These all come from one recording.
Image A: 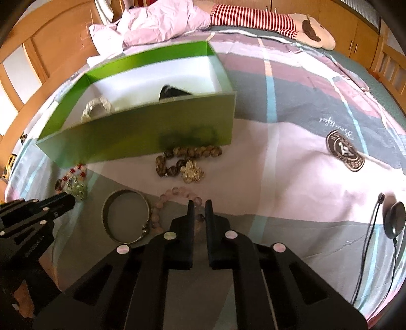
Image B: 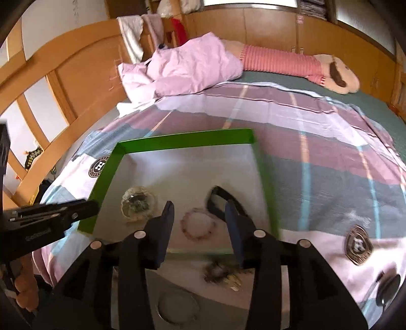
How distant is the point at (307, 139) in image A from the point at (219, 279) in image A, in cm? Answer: 20.1 centimeters
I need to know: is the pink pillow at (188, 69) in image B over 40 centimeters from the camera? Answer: yes
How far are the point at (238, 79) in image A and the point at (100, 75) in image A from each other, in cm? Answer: 29.2 centimeters
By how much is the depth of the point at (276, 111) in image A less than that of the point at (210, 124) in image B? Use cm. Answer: 20.7 centimeters
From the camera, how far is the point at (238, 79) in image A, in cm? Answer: 26.2 centimeters
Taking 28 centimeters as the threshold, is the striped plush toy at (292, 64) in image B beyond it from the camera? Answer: yes
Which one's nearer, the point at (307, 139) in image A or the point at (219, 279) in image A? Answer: the point at (219, 279) in image A
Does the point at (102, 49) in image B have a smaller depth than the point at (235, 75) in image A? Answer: no
